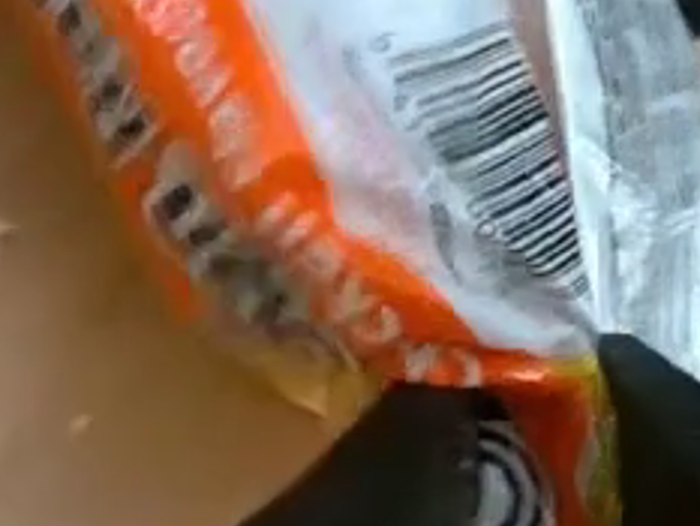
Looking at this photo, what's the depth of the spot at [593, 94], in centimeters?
11.6 cm
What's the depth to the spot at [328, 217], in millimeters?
100 mm
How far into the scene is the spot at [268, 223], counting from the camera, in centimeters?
10.2 cm
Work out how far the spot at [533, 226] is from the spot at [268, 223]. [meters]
0.029 m
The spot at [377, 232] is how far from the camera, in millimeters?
100 mm
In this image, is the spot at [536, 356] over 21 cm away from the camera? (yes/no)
no
